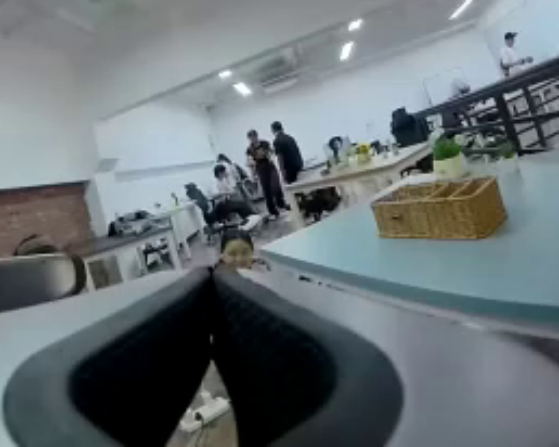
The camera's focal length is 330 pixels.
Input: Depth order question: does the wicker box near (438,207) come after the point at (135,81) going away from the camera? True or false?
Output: False.
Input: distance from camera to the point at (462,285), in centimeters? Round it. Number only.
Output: 52
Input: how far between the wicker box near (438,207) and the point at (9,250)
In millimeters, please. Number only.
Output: 3115
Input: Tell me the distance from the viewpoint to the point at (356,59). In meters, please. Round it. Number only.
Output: 5.11
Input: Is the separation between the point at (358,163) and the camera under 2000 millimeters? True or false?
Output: False.
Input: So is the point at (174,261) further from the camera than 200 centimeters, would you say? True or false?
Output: True.
